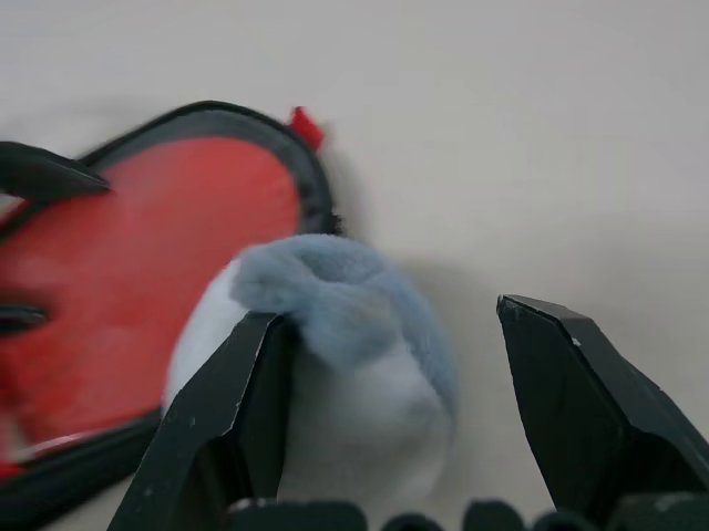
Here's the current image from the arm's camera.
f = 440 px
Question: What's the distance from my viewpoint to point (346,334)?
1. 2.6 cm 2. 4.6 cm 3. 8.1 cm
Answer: 3

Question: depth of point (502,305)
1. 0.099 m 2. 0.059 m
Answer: 1

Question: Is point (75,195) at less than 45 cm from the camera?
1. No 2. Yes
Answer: 2

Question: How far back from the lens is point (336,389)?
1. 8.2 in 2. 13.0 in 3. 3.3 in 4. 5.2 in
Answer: 3

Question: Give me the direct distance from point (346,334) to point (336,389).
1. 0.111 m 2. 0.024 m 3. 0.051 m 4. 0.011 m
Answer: 4

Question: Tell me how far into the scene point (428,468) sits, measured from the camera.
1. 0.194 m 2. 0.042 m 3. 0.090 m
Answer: 3

